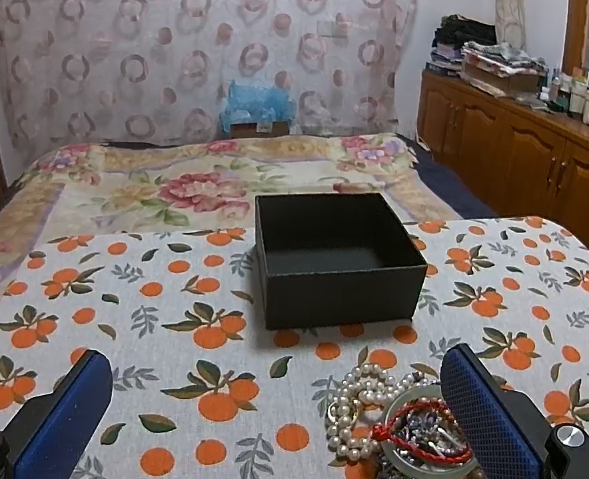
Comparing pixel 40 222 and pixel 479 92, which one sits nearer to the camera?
pixel 40 222

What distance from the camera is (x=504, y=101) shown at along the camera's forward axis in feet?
5.235

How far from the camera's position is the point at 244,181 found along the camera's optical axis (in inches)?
49.88

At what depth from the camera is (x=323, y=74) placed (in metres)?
2.113

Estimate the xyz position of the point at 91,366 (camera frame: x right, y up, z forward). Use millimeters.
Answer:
(-54, -34, 96)

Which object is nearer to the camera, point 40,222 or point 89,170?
point 40,222

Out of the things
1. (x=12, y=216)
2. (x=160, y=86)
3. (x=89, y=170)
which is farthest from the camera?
(x=160, y=86)

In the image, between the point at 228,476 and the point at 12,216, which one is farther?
the point at 12,216

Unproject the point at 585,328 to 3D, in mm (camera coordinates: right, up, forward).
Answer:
(290, -88, 325)

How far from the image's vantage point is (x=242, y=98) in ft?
6.807

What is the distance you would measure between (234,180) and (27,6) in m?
1.568

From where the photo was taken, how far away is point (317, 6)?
1920mm

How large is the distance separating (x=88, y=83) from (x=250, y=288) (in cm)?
199.2

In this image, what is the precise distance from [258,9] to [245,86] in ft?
1.401

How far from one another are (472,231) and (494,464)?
0.435 metres

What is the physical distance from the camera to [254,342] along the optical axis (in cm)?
31.4

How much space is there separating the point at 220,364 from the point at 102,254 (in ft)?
0.639

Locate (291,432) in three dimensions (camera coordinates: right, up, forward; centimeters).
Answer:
(-0.1, -12.5, 24.6)

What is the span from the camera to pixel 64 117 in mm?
1894

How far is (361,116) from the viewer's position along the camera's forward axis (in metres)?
2.239

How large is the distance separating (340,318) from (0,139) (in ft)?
7.632

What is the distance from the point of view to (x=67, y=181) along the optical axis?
114.4 cm

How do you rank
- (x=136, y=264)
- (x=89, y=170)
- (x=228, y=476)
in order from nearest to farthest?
(x=228, y=476) < (x=136, y=264) < (x=89, y=170)
